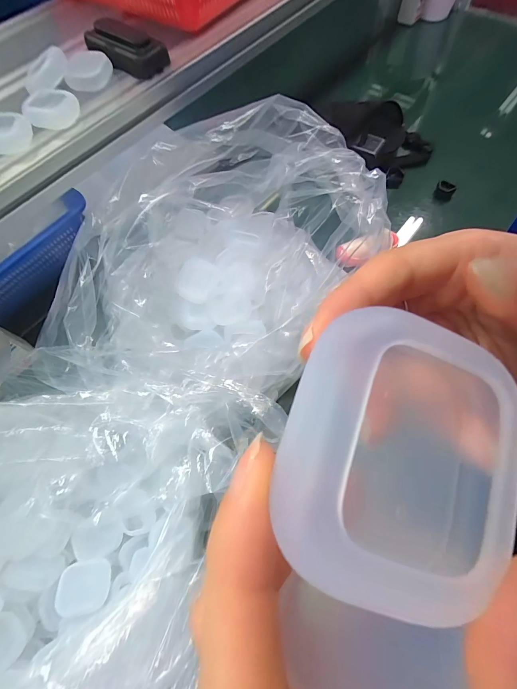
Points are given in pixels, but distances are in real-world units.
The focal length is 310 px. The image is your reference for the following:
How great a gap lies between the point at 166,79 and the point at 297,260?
27.5 centimetres

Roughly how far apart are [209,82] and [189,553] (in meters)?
0.613

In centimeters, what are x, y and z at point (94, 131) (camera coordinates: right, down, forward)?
(-19.1, -24.8, 36.3)

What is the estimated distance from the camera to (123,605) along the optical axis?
0.292 meters

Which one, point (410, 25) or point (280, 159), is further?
point (410, 25)

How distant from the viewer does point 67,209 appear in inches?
22.46

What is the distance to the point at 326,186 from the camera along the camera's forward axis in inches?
14.23

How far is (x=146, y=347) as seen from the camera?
0.377 meters

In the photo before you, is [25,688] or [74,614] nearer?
[25,688]

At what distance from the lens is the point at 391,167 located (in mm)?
710

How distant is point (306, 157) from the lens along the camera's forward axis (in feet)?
1.180

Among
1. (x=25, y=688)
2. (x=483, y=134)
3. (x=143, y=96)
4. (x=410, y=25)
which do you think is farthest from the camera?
(x=483, y=134)

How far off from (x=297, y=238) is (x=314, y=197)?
8.4 centimetres

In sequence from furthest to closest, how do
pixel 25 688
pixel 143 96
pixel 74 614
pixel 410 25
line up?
1. pixel 410 25
2. pixel 143 96
3. pixel 74 614
4. pixel 25 688

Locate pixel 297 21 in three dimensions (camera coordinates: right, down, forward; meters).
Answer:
(0.062, -0.507, 0.490)

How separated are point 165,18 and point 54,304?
0.390m

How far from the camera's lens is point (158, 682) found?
0.249 meters

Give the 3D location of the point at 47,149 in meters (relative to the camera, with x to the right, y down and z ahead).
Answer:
(-0.236, -0.218, 0.349)

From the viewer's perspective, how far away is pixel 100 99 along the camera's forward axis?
0.357 metres

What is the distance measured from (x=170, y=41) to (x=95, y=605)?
27.79 inches

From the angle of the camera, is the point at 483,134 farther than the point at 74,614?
Yes

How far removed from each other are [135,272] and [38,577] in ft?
1.158

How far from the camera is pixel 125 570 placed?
36.2cm
